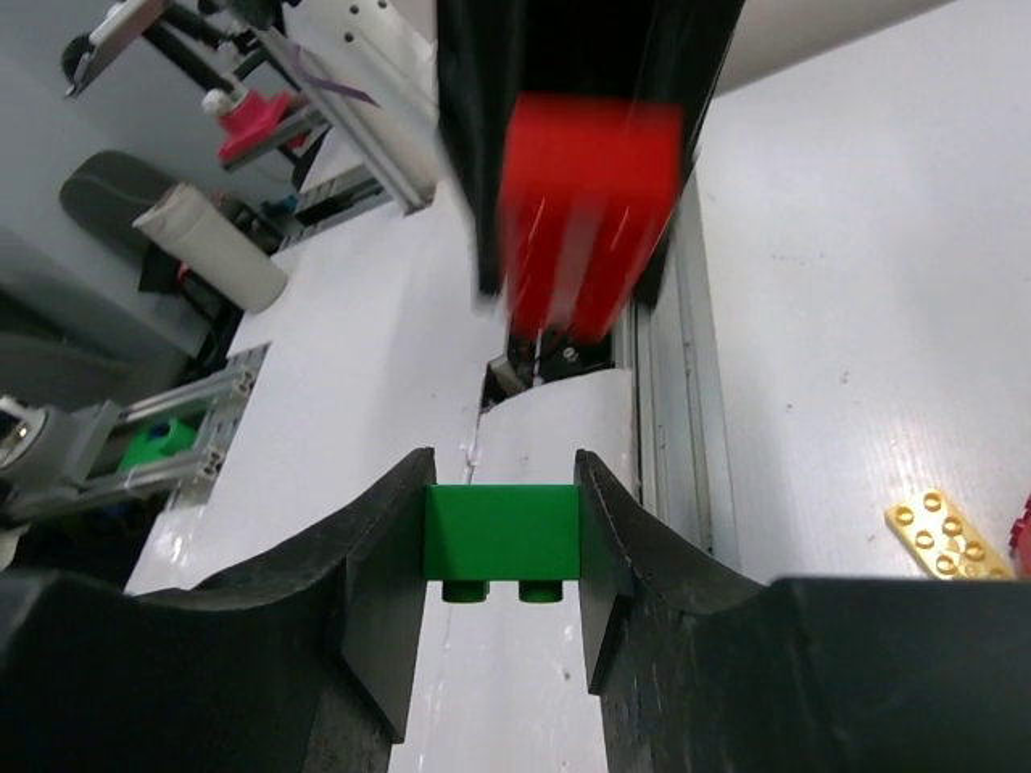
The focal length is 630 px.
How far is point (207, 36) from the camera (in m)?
1.244
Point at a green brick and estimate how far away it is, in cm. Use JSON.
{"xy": [488, 532], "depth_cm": 12.5}
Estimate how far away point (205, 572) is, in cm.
64.9
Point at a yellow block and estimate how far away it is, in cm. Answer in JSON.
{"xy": [943, 540], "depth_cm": 34.0}
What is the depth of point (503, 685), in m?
0.422
